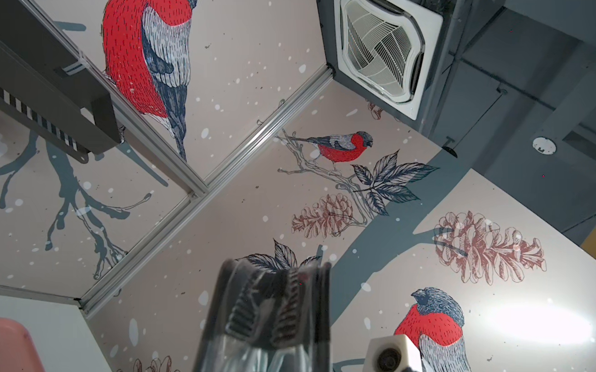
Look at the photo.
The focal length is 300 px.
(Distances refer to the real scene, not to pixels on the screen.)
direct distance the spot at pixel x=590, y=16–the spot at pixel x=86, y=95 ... 87.4 inches
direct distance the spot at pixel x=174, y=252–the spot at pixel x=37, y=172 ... 14.4 inches
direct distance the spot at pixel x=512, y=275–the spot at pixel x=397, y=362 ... 24.9 inches
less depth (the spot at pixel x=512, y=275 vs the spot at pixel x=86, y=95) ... the spot at pixel x=86, y=95
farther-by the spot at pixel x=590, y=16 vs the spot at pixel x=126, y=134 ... 36.4 inches
